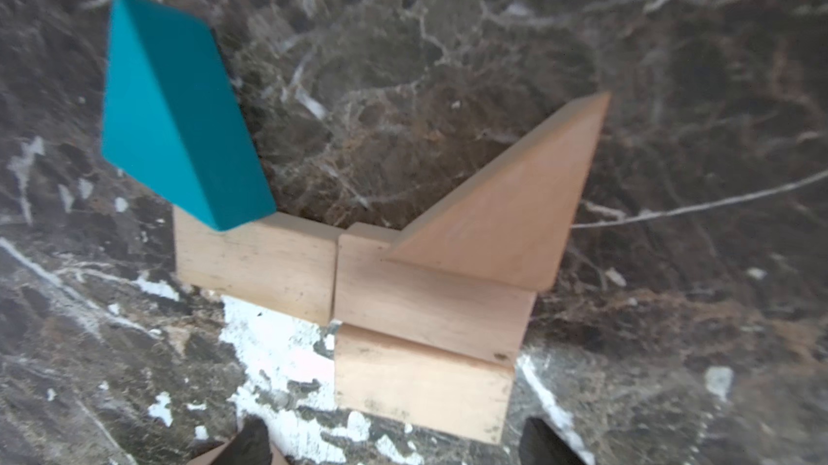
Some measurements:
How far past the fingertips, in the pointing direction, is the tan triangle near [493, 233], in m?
0.007
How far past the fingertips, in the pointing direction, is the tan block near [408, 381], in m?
0.020
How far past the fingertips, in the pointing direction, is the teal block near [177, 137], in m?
0.026
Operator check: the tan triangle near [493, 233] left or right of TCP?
right
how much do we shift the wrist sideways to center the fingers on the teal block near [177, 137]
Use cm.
5.7 left
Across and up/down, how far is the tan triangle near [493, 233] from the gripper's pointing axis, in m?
0.022 right, 0.058 up
